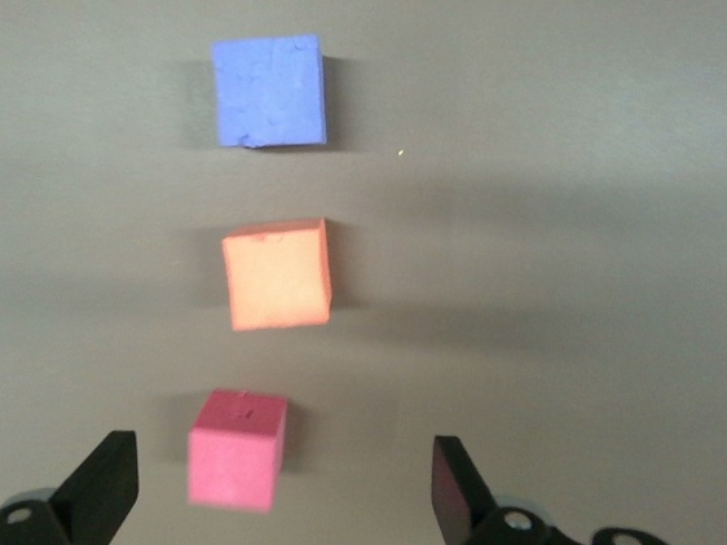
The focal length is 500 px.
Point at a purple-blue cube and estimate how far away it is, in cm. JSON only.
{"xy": [268, 79], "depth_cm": 28.7}
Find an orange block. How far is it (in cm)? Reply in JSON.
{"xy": [277, 260], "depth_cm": 31.3}
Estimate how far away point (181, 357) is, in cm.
39.8
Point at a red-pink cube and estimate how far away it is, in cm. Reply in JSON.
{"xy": [237, 435], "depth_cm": 34.7}
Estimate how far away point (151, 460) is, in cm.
42.2
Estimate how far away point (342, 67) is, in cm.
33.8
